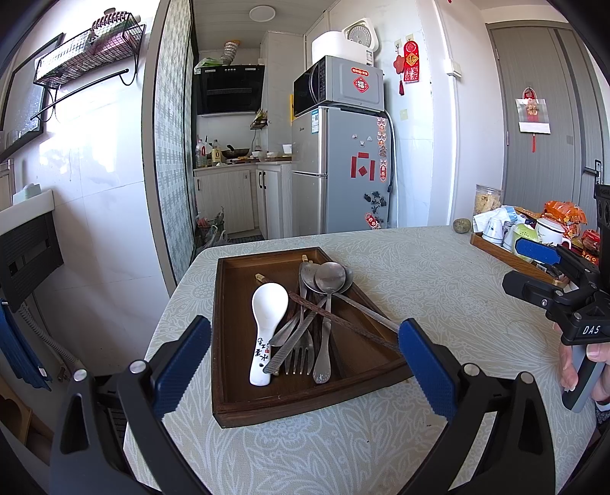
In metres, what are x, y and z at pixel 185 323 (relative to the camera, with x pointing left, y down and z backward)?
(0.149, 0.090, -0.262)

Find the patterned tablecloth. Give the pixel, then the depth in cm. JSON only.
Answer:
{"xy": [439, 289], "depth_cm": 32.2}

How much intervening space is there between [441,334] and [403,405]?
11.4 cm

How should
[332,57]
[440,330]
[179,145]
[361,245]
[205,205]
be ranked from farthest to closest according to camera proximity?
[205,205] > [179,145] > [332,57] > [361,245] > [440,330]

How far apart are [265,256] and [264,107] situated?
2.30 m

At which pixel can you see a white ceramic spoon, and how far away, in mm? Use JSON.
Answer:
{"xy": [267, 328], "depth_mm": 231}

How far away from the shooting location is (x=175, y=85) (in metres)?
1.01

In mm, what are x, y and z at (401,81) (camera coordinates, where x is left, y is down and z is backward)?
(-499, -863, -871)

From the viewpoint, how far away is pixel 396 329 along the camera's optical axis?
0.21 m

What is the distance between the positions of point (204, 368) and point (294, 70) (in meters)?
2.54

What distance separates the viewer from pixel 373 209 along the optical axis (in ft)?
3.67

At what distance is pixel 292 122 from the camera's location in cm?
115.7

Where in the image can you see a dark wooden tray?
(225, 343)

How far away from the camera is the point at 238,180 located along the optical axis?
2.08m

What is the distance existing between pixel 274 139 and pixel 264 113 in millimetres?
313

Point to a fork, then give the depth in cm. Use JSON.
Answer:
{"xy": [299, 354], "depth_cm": 20.5}

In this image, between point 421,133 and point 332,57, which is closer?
point 332,57

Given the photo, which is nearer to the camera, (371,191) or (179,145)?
(371,191)

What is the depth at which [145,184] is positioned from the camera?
54.6 cm

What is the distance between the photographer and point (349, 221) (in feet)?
3.61

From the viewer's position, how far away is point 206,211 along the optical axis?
2065mm
